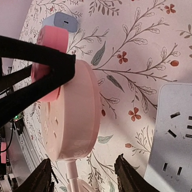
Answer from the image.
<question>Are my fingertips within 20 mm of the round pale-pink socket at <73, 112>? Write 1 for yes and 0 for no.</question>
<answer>0</answer>
